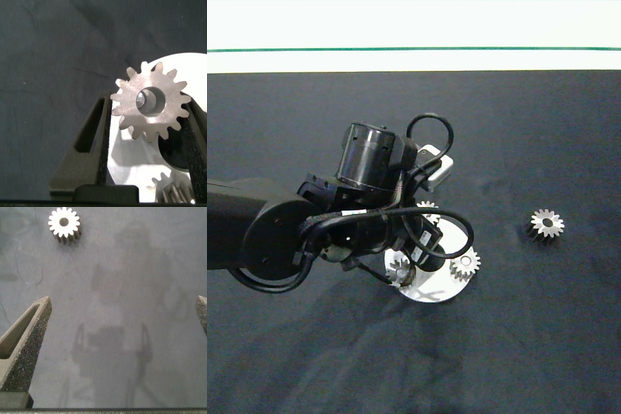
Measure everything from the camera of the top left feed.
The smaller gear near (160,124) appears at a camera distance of 3.8in.
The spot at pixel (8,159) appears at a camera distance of 6.8in.
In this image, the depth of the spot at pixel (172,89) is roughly 3.7in.
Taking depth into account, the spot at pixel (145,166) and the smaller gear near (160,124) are 2.6in apart.
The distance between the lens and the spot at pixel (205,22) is 5.7in.
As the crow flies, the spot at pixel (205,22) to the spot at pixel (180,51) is 1.3in.
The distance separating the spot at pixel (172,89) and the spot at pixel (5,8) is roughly 6.3in.
